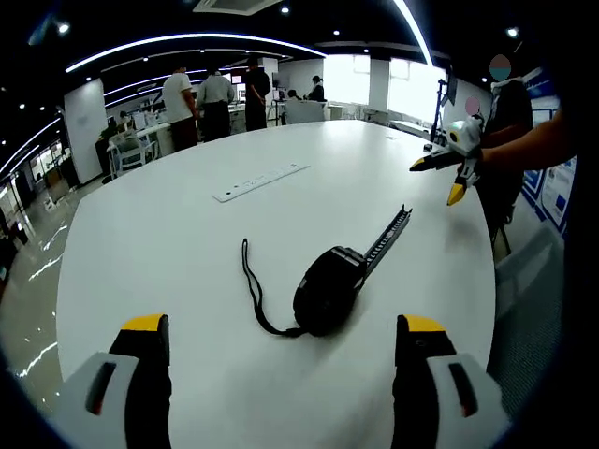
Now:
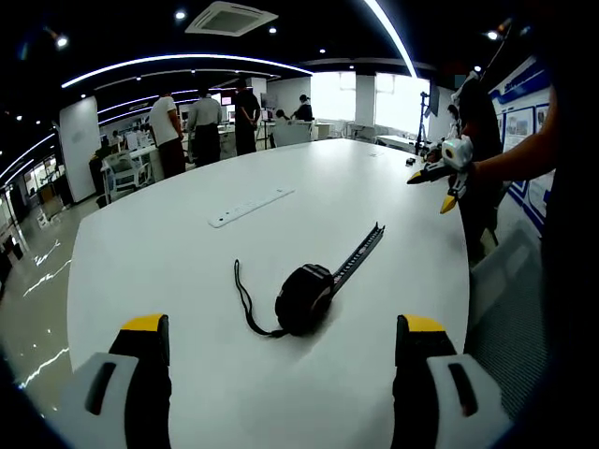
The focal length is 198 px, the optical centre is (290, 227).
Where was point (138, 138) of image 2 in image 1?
[146, 118]
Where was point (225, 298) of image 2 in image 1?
[229, 285]
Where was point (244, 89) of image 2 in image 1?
[255, 67]
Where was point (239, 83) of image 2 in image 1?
[249, 62]
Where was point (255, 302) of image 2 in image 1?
[266, 292]
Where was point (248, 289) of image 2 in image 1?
[258, 275]
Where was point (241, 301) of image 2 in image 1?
[248, 289]
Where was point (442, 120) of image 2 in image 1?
[459, 109]
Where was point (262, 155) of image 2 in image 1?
[273, 131]
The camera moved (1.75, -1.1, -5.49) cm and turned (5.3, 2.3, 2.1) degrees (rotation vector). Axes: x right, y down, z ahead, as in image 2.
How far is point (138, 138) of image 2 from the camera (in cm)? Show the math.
Same point in image 1: (146, 118)
Lens distortion: too large to triangulate
Estimated depth ≈ 357.6 cm
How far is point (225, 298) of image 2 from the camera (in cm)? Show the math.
Same point in image 1: (229, 285)
Lens distortion: too large to triangulate
Estimated depth ≈ 28.7 cm
